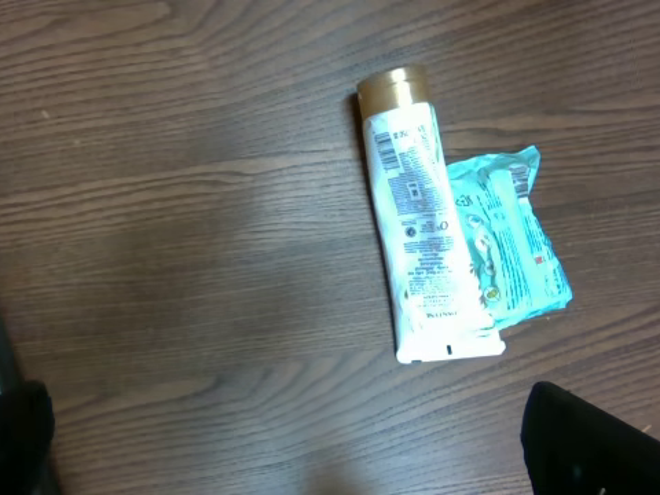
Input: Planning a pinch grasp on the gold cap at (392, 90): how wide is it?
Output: ~2.4 cm.
